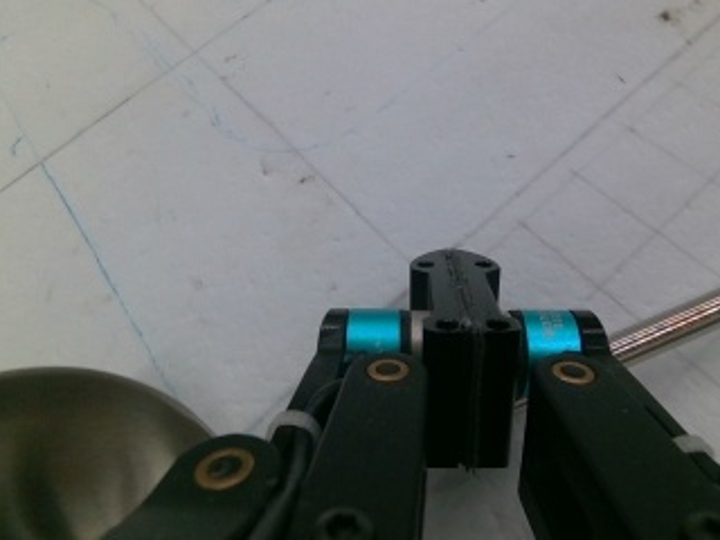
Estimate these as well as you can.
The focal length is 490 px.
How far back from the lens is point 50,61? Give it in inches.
In this image, the depth of point 50,61 is roughly 8.0 inches.
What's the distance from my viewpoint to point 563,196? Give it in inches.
Relative to the camera, point 563,196 sits at a depth of 4.7 inches.
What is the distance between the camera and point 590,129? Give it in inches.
The depth of point 590,129 is 4.9 inches.
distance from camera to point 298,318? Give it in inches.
From the lens, point 298,318 is about 4.9 inches away.
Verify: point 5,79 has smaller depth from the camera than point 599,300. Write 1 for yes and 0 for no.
0
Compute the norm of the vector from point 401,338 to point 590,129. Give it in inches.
The real-world distance between point 401,338 and point 590,129 is approximately 3.4 inches.
